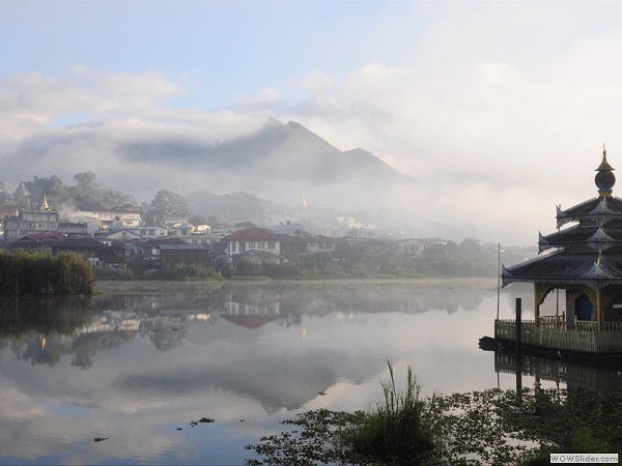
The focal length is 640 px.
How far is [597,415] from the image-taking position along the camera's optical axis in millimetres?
17078

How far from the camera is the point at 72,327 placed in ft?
119

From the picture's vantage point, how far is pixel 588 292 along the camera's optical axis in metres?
26.2

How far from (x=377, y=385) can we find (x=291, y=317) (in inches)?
937

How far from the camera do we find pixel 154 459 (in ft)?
46.5

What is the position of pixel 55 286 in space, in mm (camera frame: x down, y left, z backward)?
(4441, 21258, -53375)

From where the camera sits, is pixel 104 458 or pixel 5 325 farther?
pixel 5 325

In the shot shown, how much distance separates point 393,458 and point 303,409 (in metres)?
5.50

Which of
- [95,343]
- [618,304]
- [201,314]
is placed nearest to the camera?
[618,304]

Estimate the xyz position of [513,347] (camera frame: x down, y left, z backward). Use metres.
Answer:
(5.14, -9.09, -28.77)

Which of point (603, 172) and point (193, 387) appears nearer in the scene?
point (193, 387)

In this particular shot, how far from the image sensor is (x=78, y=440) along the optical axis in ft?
50.6

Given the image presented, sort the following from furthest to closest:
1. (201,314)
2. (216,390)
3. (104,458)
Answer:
(201,314) → (216,390) → (104,458)

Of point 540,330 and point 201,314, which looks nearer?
point 540,330

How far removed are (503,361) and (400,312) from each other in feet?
74.9

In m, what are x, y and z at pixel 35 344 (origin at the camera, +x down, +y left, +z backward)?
(5.26, 12.99, -30.28)

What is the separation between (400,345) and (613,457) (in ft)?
67.3

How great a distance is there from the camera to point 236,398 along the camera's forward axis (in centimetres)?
2005

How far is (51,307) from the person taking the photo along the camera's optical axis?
151 feet

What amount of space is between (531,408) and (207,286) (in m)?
58.9

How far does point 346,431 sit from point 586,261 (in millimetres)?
15811

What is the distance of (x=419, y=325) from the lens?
136 ft

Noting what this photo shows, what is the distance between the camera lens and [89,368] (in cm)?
2508
